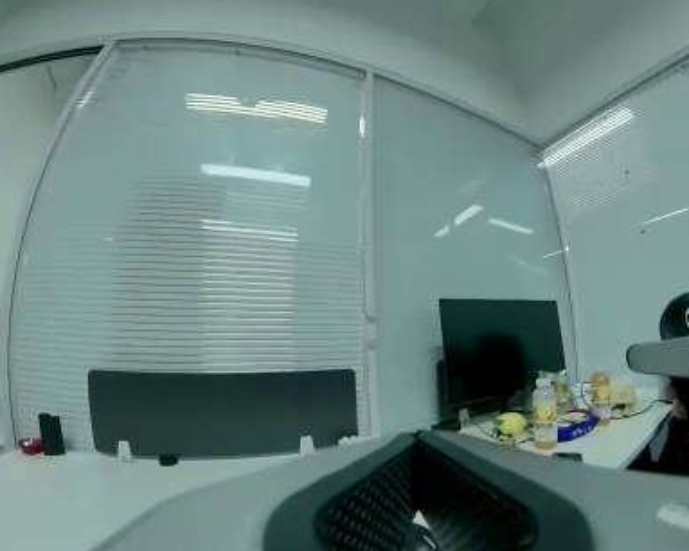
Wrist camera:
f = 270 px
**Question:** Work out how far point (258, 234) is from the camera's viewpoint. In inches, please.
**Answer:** 35.0 in.

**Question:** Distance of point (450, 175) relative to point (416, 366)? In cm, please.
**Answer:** 88.0 cm.

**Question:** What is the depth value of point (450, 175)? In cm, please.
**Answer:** 118.0 cm.

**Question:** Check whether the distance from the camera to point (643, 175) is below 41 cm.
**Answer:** No.

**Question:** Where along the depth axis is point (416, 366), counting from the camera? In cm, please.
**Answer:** 90.9 cm.

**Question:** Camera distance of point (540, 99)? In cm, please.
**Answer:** 145.7 cm.

